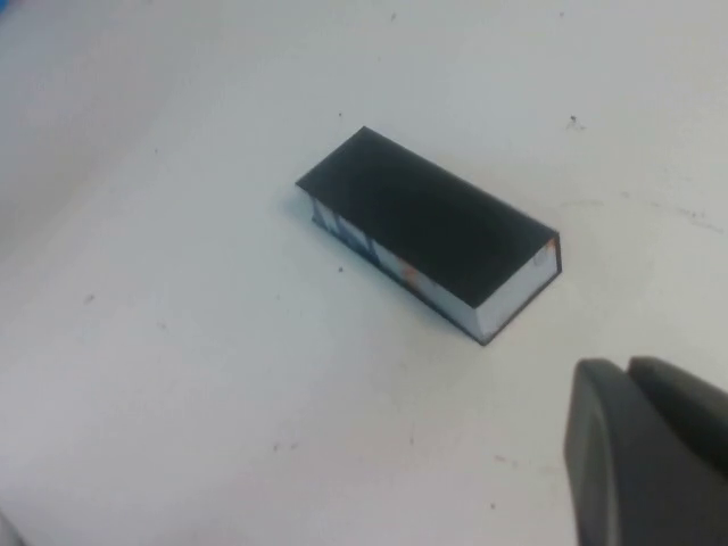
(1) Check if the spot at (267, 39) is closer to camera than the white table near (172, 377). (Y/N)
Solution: N
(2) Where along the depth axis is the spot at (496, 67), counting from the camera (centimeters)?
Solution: About 56.1 centimeters
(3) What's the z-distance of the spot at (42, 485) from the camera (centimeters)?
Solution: About 43.8 centimeters
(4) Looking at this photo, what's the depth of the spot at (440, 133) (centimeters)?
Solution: About 53.5 centimeters
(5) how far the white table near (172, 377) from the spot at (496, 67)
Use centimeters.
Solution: About 34.9 centimeters
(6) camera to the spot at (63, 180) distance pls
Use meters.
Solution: About 0.643 meters
